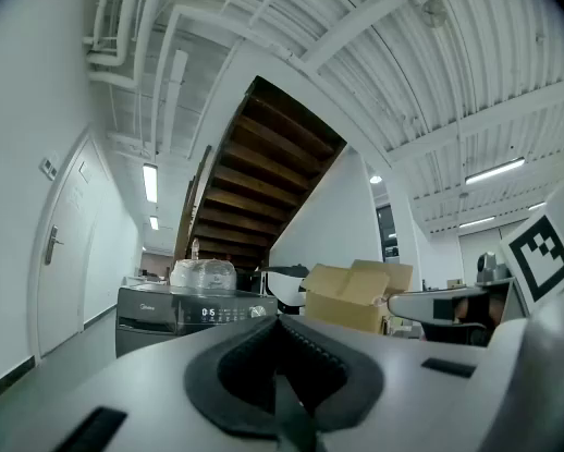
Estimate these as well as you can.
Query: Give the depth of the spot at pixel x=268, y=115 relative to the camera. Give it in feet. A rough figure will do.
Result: 5
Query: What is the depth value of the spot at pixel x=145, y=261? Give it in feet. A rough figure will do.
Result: 12
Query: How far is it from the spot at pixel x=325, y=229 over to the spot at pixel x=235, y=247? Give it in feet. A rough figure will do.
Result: 4
